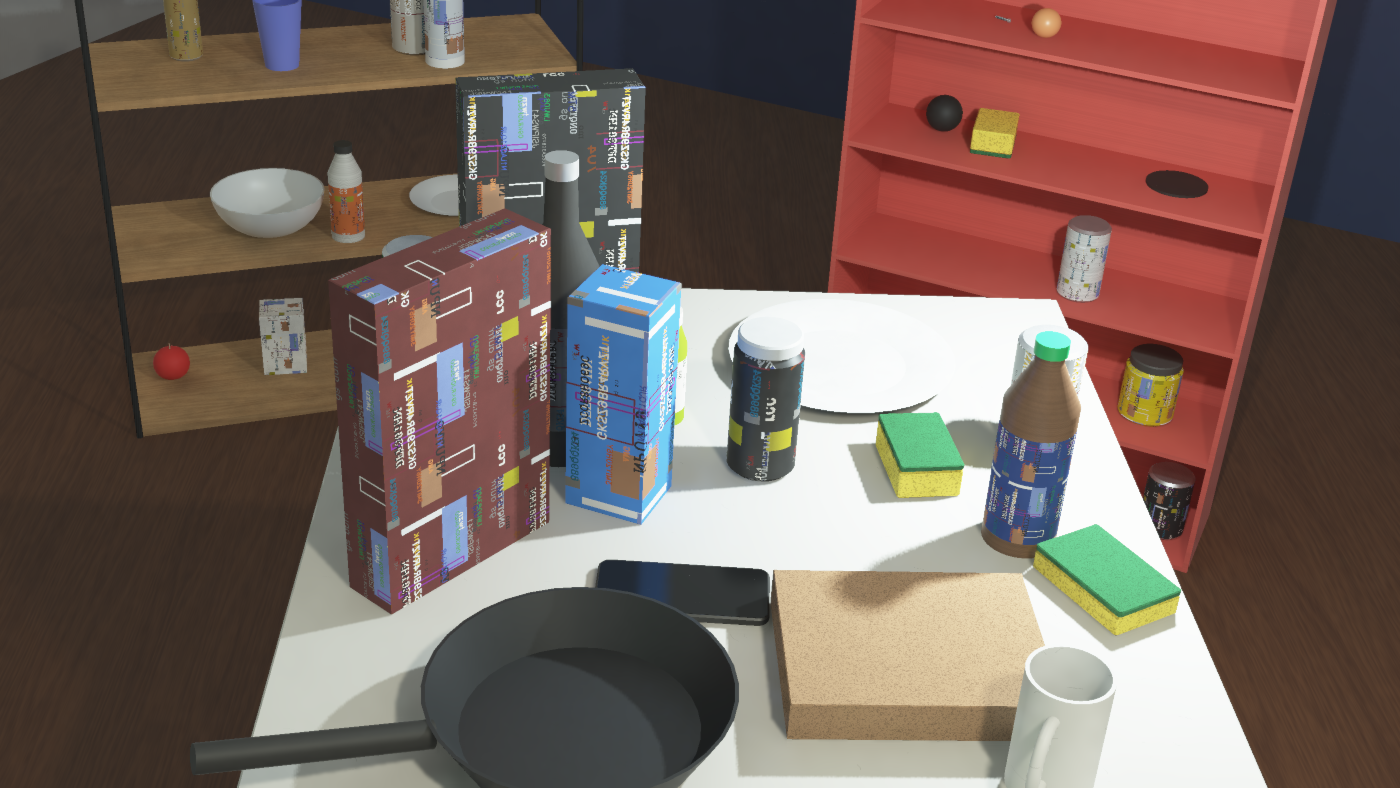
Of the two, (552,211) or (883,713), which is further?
(552,211)

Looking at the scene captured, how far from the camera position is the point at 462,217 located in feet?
5.766

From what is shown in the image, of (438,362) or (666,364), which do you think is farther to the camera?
(666,364)

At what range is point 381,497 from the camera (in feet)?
4.508

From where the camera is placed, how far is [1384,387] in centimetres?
330.8

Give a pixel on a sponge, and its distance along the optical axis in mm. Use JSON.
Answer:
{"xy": [919, 455], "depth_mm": 1615}

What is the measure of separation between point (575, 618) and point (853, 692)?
0.778ft

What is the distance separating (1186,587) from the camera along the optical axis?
2731 mm

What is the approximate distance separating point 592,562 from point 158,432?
167.4 cm

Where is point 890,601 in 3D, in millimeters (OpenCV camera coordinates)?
(157, 171, 1424)

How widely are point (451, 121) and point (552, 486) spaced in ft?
8.978

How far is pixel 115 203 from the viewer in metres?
3.717

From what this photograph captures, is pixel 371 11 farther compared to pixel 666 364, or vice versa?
pixel 371 11

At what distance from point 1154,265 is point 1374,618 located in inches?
25.46

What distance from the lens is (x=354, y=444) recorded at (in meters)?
1.371

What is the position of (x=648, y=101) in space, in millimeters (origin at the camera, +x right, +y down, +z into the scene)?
(-131, -741, 4369)

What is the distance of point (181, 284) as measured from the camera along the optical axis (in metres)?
3.421

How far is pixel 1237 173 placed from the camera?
103.18 inches
